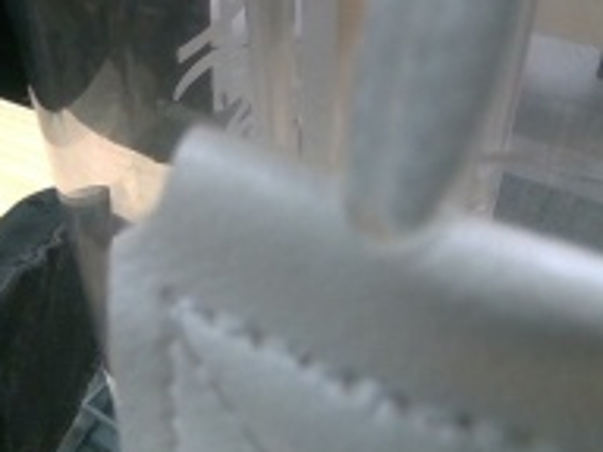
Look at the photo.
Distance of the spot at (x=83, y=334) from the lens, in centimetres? 8.8 cm or so.
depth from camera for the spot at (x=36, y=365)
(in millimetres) Estimated at 76 mm.
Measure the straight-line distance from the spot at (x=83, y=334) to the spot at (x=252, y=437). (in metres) I'd say 0.035 m.
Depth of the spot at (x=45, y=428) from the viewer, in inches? It's roughly 3.1 in from the lens.
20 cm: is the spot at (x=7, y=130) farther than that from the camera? Yes
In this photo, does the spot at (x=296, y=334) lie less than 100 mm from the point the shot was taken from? Yes
